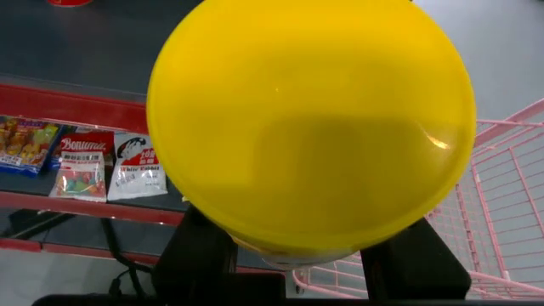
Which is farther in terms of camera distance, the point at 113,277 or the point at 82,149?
the point at 113,277

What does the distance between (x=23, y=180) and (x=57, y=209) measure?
0.101 meters

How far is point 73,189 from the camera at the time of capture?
2.181ft

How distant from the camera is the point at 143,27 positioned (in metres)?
0.377

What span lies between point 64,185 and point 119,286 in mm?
561

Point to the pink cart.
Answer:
(510, 195)

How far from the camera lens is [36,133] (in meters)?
0.699

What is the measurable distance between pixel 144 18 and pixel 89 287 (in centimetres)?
105.9

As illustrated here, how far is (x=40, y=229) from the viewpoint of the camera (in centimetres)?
98.4

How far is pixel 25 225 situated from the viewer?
964mm

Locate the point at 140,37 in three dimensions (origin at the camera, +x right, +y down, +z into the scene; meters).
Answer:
(-0.171, -0.157, 0.366)

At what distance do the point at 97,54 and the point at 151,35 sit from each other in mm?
72

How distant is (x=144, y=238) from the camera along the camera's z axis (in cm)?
102.9

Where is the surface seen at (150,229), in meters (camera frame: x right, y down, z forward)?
(-0.447, 0.277, 1.043)

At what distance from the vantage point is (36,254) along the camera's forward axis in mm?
1045

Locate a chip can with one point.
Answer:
(310, 119)

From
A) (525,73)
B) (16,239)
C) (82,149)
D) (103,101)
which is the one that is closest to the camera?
(103,101)

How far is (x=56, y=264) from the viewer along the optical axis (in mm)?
1042

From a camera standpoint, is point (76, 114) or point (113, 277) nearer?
point (76, 114)
